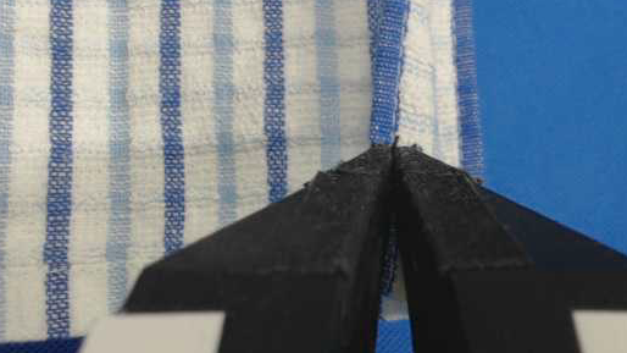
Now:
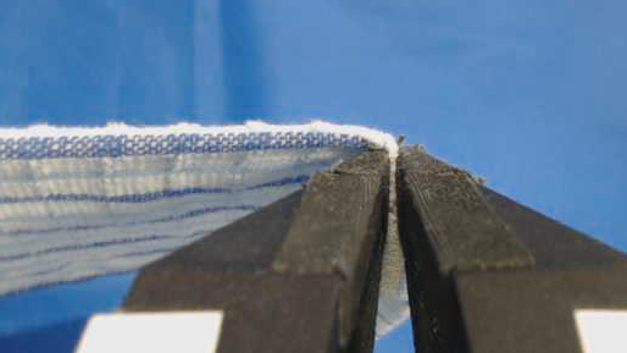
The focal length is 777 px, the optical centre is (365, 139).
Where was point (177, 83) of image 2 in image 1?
out of view
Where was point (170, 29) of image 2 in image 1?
out of view
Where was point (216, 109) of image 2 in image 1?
out of view
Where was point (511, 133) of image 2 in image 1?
out of view
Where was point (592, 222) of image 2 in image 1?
out of view
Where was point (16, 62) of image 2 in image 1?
out of view
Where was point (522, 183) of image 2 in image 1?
out of view
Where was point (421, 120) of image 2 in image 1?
out of view
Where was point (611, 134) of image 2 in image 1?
out of view
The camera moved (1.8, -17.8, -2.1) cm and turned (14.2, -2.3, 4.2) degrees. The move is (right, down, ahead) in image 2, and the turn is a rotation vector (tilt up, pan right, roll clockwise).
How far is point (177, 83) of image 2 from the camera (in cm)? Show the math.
Same point in image 1: out of view, so can't triangulate
Depth by eye ≈ 32.6 cm
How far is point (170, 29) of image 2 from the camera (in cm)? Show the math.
Same point in image 1: out of view, so can't triangulate
Depth by eye ≈ 33.5 cm
